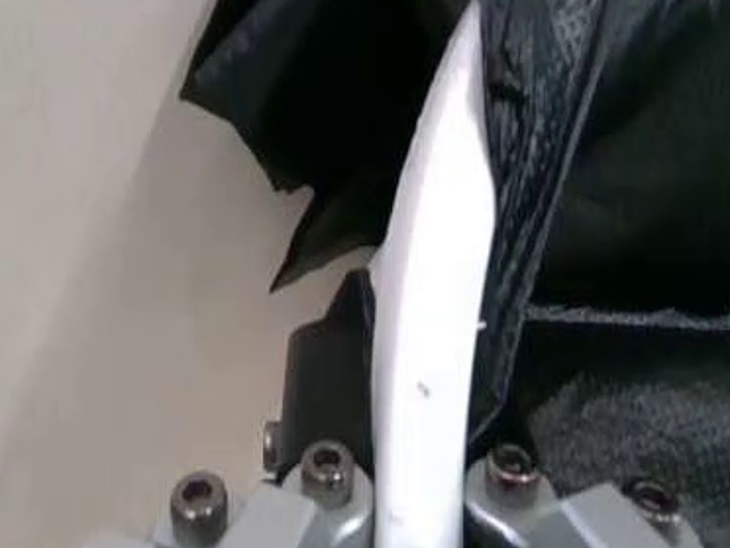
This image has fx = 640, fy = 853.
[request] How far would I have to move to get from the spot at x=152, y=462 to the spot at x=228, y=75 in a straight line?
A. 0.105 metres B. 0.216 metres
[reply] B
[request] How far would I have to move to get from the spot at x=260, y=114 to the spot at x=252, y=114 in a straight line? Report lengths in m.
[reply] 0.003 metres
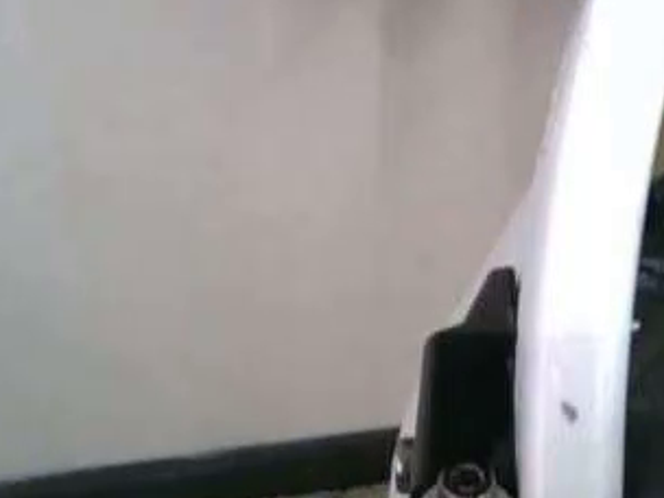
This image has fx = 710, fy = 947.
[request] How far would I have to move to get from the spot at x=352, y=291 to the spot at x=44, y=145 in a straight line?
A. 0.188 metres B. 0.342 metres
[reply] A
[request] How far would I have to move to get from the spot at x=475, y=9 to the spot at x=175, y=485 in a straight line?
A. 0.353 metres B. 0.608 metres C. 0.119 metres D. 0.205 metres
[reply] A
